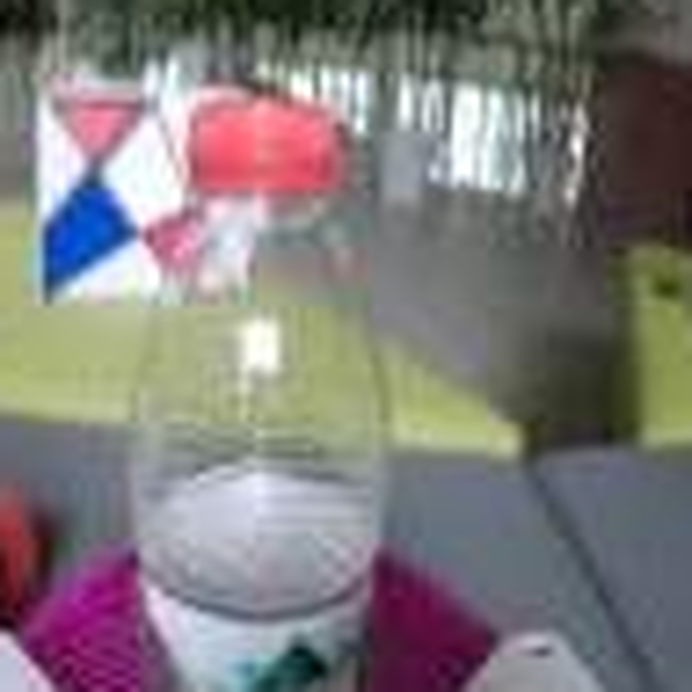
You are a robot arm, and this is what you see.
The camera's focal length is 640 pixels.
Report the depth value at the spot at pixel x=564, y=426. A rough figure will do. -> Roughly 1.4 meters.
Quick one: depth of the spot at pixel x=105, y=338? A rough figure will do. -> Roughly 0.5 meters.
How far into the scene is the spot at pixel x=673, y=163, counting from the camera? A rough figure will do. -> Roughly 4.0 meters.
